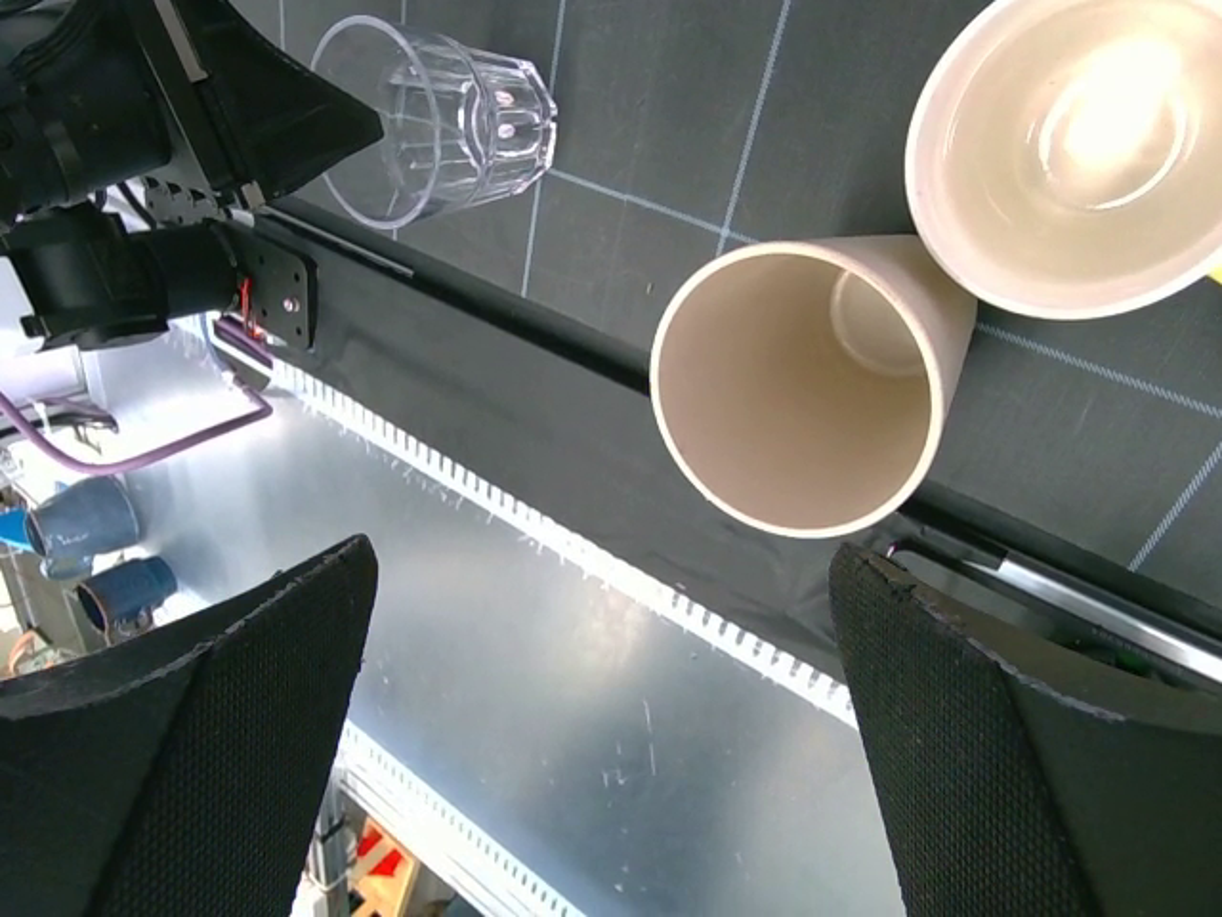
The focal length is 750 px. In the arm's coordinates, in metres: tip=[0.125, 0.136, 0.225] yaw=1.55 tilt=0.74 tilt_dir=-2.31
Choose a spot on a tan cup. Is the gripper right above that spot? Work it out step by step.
Tan cup: at (804, 371)
Where the gripper would land: (899, 330)
Offset right in the image ≈ -0.023 m
Offset up in the image ≈ -0.010 m
Image right, in the arm's axes = (cos(yaw), sin(yaw)) = (cos(1.55), sin(1.55)) = (0.021, 1.000)
Image up, in the arm's axes = (-sin(yaw), cos(yaw)) = (-1.000, 0.021)
Move = offset right × image right + offset up × image up = -0.023 × (0.021, 1.000) + (-0.010) × (-1.000, 0.021) = (0.010, -0.023) m
Goal = tip + move = (0.125, 0.136) + (0.010, -0.023) = (0.135, 0.113) m
Length of the move = √(0.010² + (-0.023)²) = 0.025 m
Lined up (within 0.02 m)? 0.025 ≥ 0.02, so no
